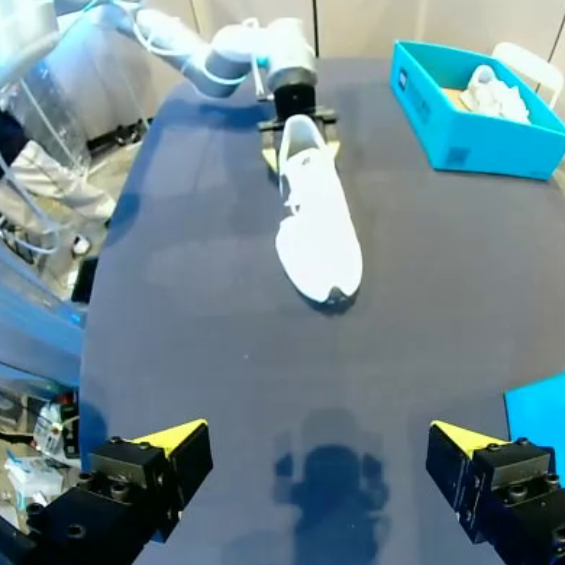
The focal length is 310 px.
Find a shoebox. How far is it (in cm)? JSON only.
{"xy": [465, 141], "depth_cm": 42.6}
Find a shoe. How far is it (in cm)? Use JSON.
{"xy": [317, 245], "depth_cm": 36.1}
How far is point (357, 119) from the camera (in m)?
0.560
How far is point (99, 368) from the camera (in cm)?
38.7
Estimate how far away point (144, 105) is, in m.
1.604
